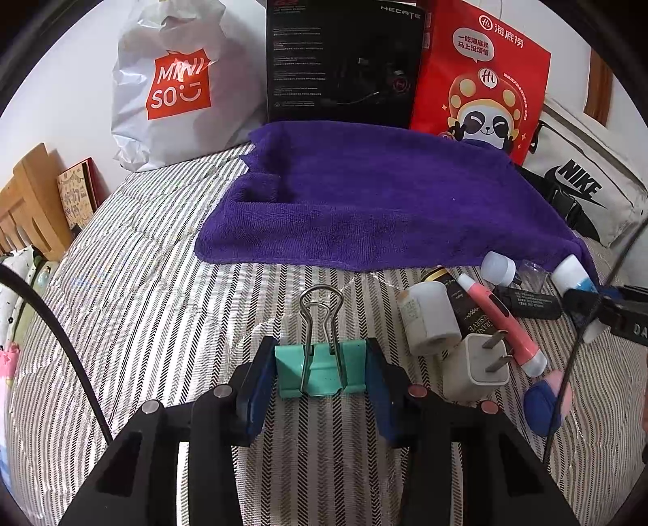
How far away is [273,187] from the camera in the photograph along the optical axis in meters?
0.175

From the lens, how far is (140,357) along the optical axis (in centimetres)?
11.4

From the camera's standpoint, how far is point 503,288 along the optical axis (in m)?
0.140

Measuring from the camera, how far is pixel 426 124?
28.2 cm

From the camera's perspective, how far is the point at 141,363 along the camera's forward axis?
0.112 m

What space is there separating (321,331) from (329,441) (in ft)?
0.192

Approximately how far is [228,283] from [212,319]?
0.028 metres

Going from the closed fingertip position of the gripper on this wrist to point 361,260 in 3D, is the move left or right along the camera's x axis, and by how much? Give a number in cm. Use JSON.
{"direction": "right", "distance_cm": 2.6}

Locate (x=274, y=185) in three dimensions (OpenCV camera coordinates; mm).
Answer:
(-34, -71, 176)

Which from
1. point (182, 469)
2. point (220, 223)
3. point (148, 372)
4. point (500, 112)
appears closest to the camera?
point (182, 469)

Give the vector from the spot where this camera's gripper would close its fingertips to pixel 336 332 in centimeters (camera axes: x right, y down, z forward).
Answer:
(0.9, -0.7, 0.2)

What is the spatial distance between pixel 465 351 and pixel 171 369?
15.0 cm

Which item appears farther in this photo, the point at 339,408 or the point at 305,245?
the point at 305,245

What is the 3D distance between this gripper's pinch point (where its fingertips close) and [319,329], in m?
0.008

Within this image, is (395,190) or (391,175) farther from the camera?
(391,175)

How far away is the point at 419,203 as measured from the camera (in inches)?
8.17

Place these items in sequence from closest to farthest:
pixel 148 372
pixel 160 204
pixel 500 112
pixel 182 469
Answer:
pixel 182 469 → pixel 148 372 → pixel 160 204 → pixel 500 112

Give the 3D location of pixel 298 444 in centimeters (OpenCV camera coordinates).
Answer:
(-0.9, 7.4, 9.4)

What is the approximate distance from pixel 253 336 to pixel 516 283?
0.186 metres

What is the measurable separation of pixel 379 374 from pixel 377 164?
0.243 metres

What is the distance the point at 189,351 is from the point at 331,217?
0.111 m

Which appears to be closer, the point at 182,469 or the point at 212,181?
the point at 182,469

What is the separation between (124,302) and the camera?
138 mm

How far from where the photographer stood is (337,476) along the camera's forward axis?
0.084m

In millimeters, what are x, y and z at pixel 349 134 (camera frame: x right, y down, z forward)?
(37, -181, 269)

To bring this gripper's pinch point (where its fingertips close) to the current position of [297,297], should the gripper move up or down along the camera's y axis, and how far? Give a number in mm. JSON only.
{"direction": "up", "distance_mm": 24}

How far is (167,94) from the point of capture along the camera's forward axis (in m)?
0.184
